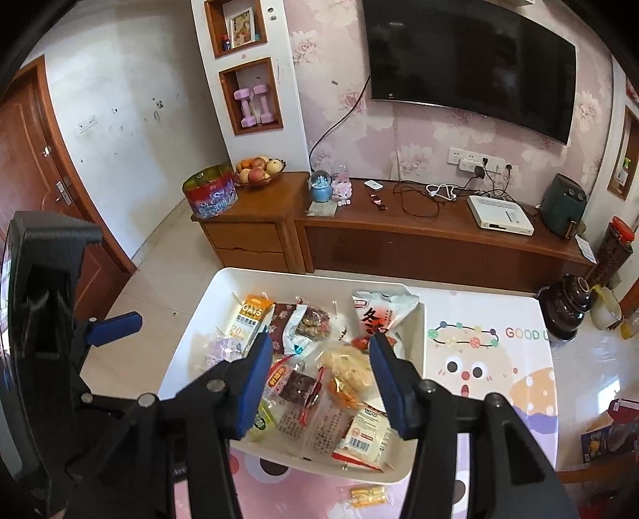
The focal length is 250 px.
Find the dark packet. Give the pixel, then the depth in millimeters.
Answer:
[297,385], 265 millimeters

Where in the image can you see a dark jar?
(566, 305)

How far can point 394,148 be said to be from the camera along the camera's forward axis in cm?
108.5

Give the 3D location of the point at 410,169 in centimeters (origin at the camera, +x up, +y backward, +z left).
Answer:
(56.0, -114.9, -48.0)

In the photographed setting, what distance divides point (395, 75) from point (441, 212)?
2.196ft

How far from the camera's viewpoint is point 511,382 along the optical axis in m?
0.26

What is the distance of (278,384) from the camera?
276 mm

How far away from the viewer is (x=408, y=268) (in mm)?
1169

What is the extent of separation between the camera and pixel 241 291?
40.5cm

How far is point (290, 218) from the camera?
102.4 centimetres

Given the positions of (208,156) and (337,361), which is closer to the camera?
(337,361)

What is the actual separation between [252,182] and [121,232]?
1.35 m

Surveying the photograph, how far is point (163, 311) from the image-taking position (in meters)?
1.29

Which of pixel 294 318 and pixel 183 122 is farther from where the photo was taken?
pixel 183 122

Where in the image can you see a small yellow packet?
(368,496)

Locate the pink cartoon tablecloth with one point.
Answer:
(491, 359)

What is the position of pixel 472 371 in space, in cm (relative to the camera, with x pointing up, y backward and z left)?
(-14.5, -29.4, -22.8)

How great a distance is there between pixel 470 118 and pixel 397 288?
110.9 cm

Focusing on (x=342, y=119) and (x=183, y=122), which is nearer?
(x=342, y=119)

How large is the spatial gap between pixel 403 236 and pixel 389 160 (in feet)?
1.48

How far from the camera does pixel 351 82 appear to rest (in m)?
0.86
